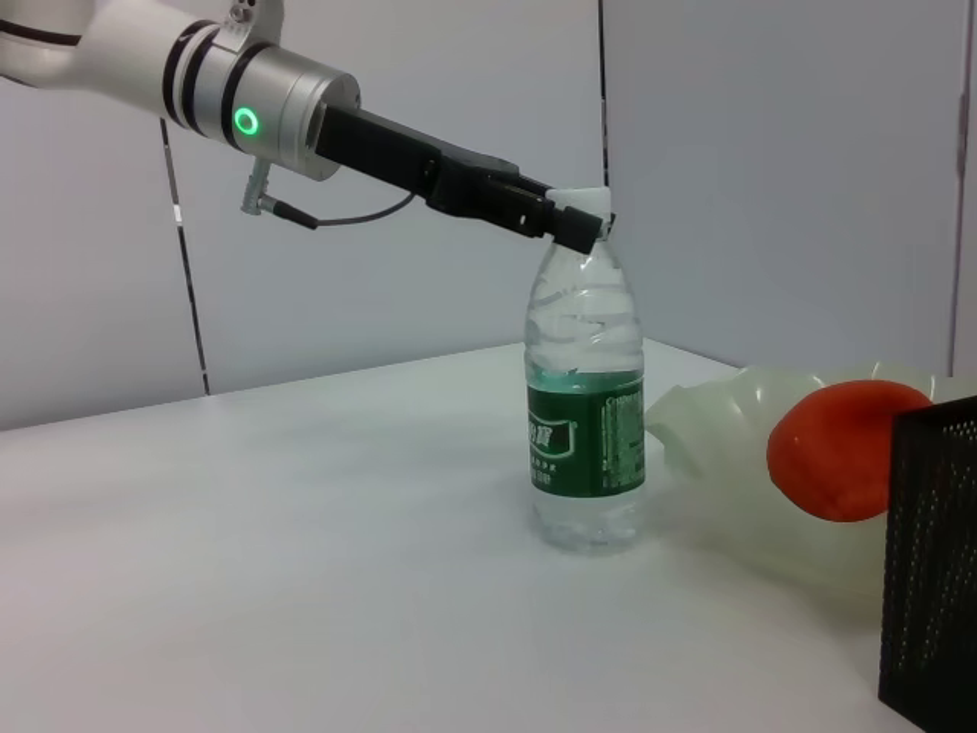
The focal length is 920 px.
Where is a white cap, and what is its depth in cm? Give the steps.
Pixel: (585, 199)
Endpoints: (554, 203), (611, 203)
Size in pixels = 611 - 554 = 57 px
Physical size ≈ 2.7 cm
Depth = focal length × physical size / size in pixels = 920 × 2.7 / 57 = 43.6 cm
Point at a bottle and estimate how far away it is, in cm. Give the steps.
Pixel: (585, 355)
Endpoints: (582, 190), (587, 552)
Size in pixels = √((587 - 582)² + (552 - 190)²) = 362 px
Physical size ≈ 18.2 cm
Depth = focal length × physical size / size in pixels = 920 × 18.2 / 362 = 46.3 cm
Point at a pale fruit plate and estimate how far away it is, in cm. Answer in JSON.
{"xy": [713, 426], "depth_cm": 53.4}
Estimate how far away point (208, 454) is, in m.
0.655
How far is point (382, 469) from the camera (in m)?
0.604
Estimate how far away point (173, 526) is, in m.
0.539
